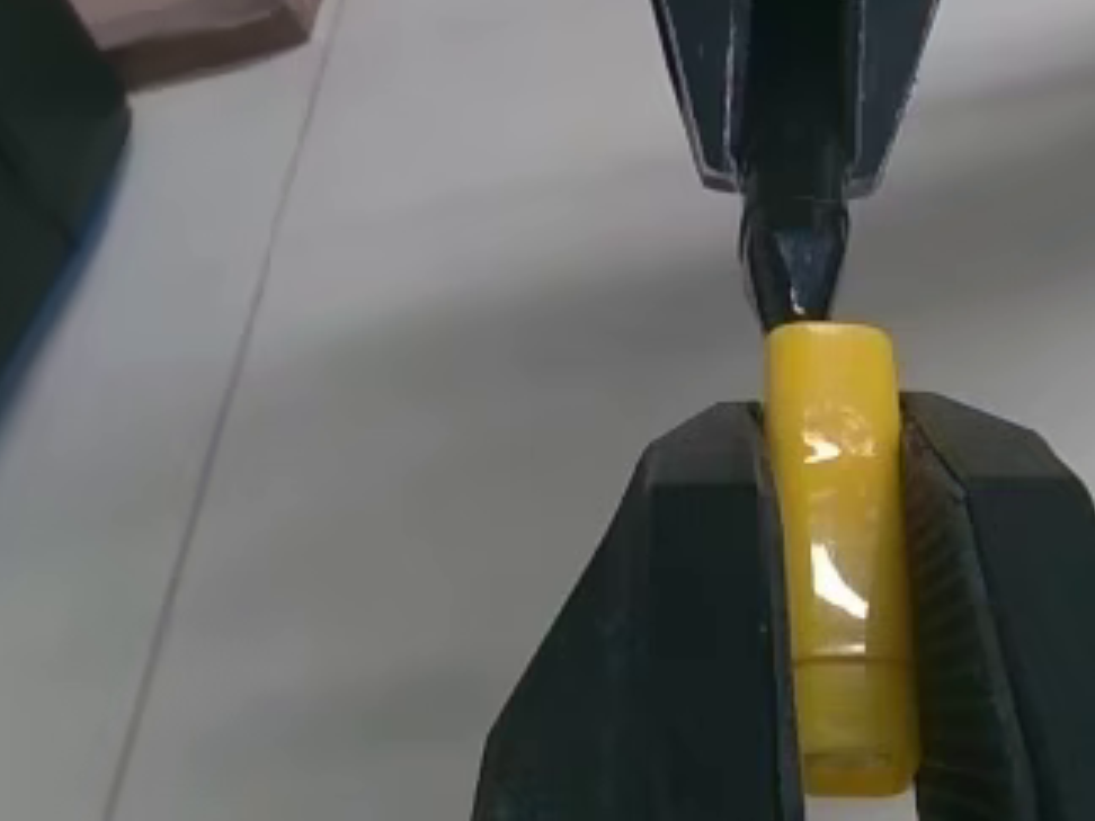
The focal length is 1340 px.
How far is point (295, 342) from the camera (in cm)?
32.8
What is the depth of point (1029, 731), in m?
0.064
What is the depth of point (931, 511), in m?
0.083
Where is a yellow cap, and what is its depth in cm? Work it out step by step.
Position in the image: (826, 369)
Edge pixels: (826, 327), (854, 796)
Span in pixels = sqrt((854 - 826)^2 + (796 - 327)^2) = 470 px
True span: about 3.2 cm
Distance from the camera = focal length * true span / span in pixels = 1340 * 3.2 / 470 = 9.1 cm
